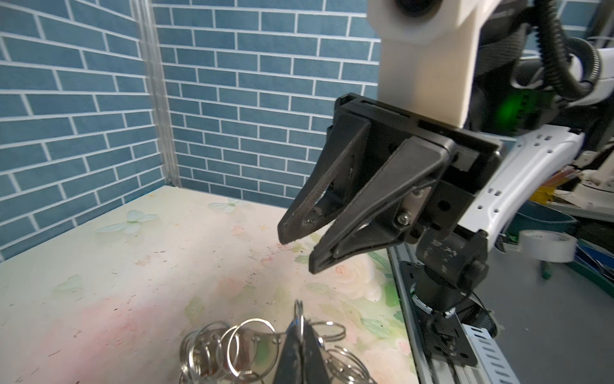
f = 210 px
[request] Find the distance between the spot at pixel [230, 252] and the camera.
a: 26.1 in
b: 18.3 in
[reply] b
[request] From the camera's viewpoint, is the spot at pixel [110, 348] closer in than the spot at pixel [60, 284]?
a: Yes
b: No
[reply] a
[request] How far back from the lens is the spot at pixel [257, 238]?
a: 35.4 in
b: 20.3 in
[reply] b
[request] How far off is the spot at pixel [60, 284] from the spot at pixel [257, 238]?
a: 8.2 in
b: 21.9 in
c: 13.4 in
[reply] c
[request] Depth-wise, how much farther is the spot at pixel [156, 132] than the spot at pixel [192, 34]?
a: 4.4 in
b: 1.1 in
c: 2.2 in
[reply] a
